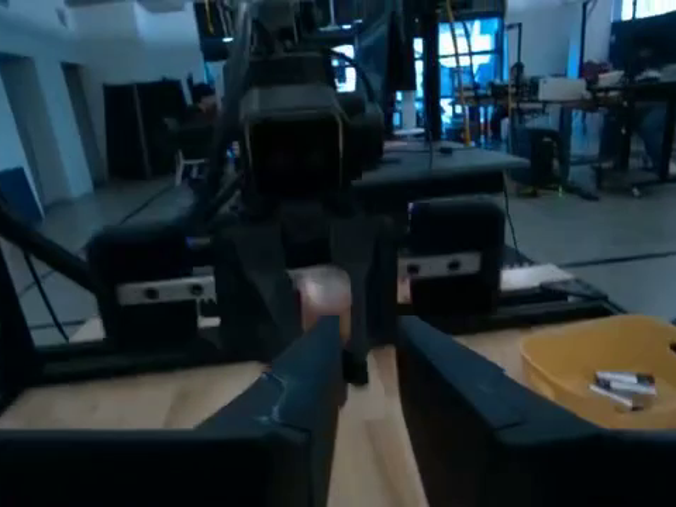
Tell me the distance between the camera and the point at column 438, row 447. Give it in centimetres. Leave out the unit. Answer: 8.1
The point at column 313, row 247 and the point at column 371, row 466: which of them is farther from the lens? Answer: point at column 371, row 466
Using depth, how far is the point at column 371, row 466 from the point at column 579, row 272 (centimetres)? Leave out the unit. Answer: 273.1
